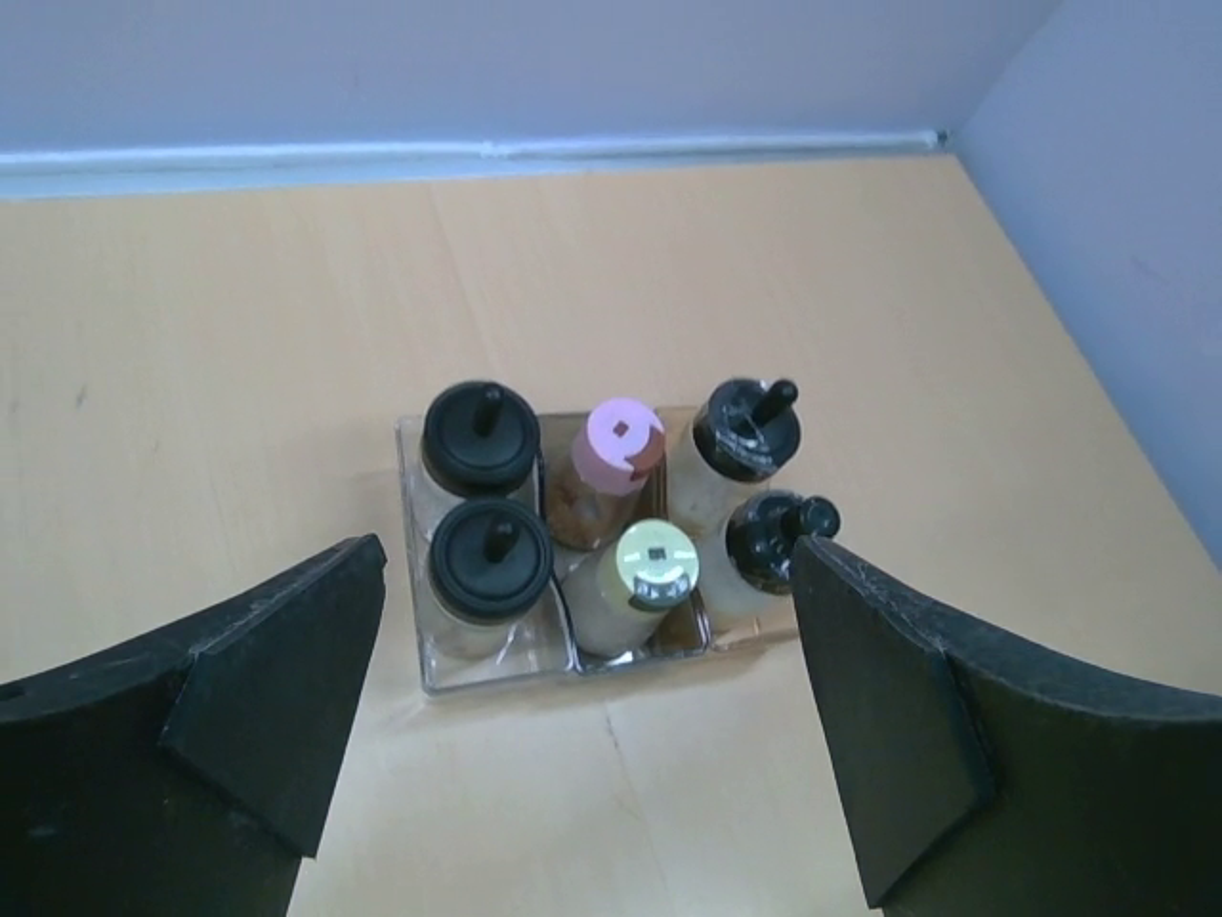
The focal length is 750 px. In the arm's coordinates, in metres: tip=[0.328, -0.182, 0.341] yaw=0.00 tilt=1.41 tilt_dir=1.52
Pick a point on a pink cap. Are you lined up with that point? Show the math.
Pink cap: pixel (621, 440)
Going straight down, the gripper lands at: (442, 767)
Offset right in the picture: about 0.071 m
Offset up in the picture: about 0.158 m
Picture right, in the arm's axes = (cos(yaw), sin(yaw)) = (cos(0.00), sin(0.00)) = (1.000, 0.000)
Picture up, in the arm's axes = (-sin(yaw), cos(yaw)) = (0.000, 1.000)
Move = offset right * picture right + offset up * picture up = 0.071 * (1.000, 0.000) + 0.158 * (0.000, 1.000) = (0.071, 0.158) m
Goal = tip + move = (0.328, -0.182) + (0.071, 0.158) = (0.399, -0.024) m
Distance to move = sqrt(0.071^2 + 0.158^2) = 0.173 m
Lined up (within 0.02 m)? 0.173 >= 0.02, so no
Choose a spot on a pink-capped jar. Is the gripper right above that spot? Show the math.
Pink-capped jar: pixel (596, 482)
Going straight down, the gripper lands at: (442, 767)
Offset right in the picture: about 0.062 m
Offset up in the picture: about 0.140 m
Picture right, in the arm's axes = (cos(yaw), sin(yaw)) = (cos(0.00), sin(0.00)) = (1.000, 0.000)
Picture up, in the arm's axes = (-sin(yaw), cos(yaw)) = (0.000, 1.000)
Move = offset right * picture right + offset up * picture up = 0.062 * (1.000, 0.000) + 0.140 * (0.000, 1.000) = (0.062, 0.140) m
Goal = tip + move = (0.328, -0.182) + (0.062, 0.140) = (0.390, -0.042) m
Distance to move = sqrt(0.062^2 + 0.140^2) = 0.153 m
Lined up (within 0.02 m)? 0.153 >= 0.02, so no
